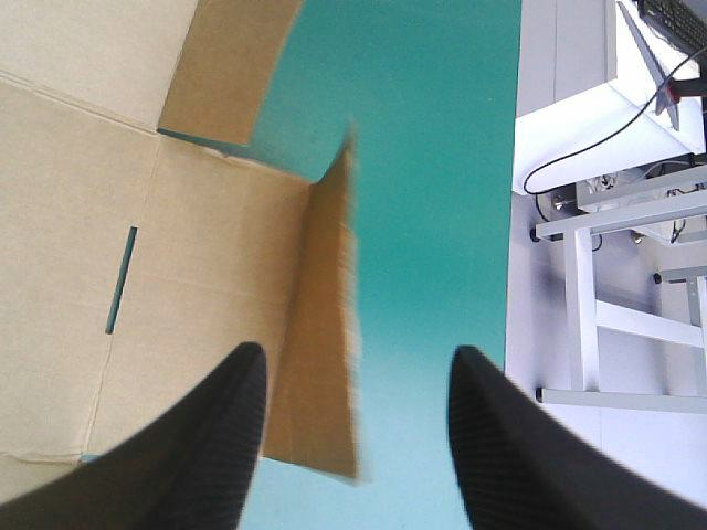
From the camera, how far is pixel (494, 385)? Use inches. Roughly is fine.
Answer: 4 in.
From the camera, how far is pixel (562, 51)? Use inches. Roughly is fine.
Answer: 42 in.
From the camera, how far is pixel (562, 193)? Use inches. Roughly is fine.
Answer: 58 in.
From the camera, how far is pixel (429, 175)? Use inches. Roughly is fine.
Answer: 18 in.
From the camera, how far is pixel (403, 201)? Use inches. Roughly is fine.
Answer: 17 in.
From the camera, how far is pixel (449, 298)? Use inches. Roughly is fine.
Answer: 18 in.
